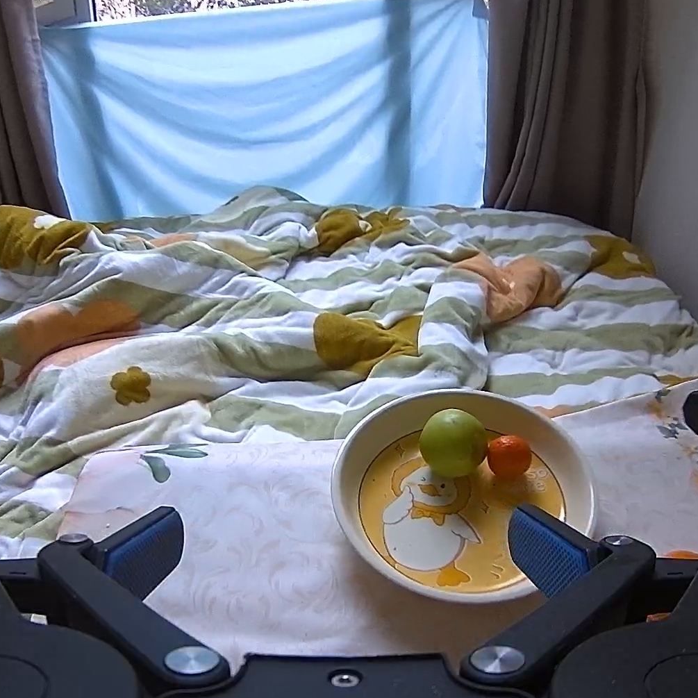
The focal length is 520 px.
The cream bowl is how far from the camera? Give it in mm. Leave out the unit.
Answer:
428
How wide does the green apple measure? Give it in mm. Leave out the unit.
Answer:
50
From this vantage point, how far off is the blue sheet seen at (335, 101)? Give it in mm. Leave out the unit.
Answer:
1306
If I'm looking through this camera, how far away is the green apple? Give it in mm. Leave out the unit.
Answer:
376
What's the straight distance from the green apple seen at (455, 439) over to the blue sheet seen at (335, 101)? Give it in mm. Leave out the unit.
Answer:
1273
